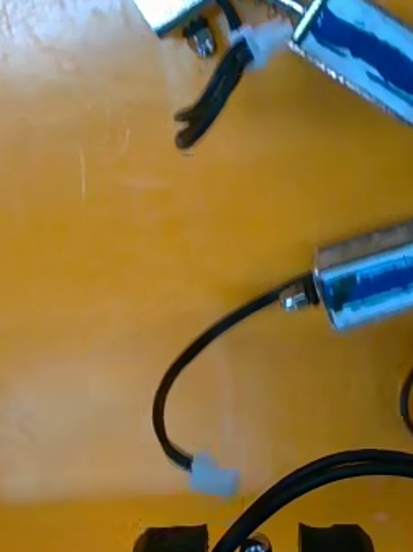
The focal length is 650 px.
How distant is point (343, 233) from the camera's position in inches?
5.78

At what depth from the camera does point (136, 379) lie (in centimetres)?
16.8

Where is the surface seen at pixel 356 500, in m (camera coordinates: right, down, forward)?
(0.041, 0.061, 0.176)

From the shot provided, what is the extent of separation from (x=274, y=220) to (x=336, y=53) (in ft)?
0.14

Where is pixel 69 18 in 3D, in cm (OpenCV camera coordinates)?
(-2.9, -5.4, 13.5)

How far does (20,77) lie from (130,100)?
0.96 inches

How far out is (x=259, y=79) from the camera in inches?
5.34

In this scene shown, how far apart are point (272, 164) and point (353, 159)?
0.059ft

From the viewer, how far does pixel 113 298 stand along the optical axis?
0.16m

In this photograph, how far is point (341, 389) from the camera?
163 millimetres

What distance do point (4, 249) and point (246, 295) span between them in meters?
0.06

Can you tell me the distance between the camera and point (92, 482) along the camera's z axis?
183mm

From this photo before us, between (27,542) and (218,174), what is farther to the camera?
(27,542)

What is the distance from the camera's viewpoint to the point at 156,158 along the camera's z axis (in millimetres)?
145

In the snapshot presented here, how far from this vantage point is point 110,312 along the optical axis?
0.16 meters

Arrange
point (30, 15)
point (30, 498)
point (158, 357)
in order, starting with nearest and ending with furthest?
1. point (30, 15)
2. point (158, 357)
3. point (30, 498)

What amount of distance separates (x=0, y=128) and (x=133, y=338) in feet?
0.19

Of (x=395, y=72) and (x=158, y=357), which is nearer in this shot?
(x=395, y=72)

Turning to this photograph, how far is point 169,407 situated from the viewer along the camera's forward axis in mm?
171

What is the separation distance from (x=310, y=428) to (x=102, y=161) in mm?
86

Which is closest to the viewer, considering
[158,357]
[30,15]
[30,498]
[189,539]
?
[189,539]

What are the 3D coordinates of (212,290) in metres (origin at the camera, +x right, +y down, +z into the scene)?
(0.002, 0.003, 0.156)

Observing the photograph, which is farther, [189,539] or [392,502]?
[392,502]
